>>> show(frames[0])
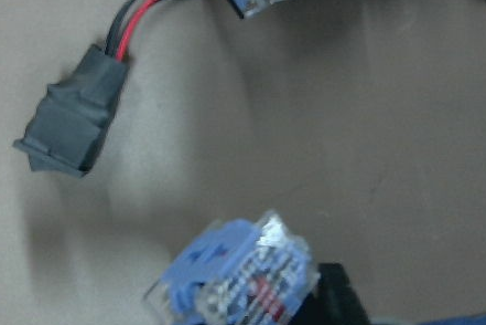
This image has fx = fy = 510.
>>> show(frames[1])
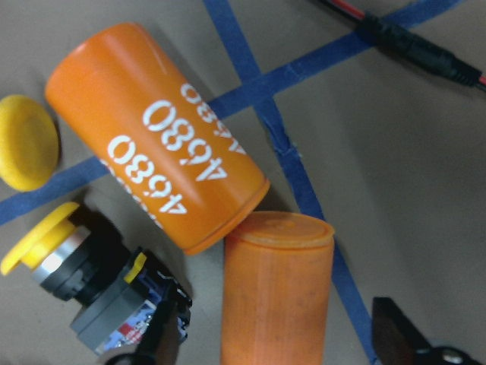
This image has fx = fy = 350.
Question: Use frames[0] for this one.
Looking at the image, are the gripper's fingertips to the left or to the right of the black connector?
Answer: right

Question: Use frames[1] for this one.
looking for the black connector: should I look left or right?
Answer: right

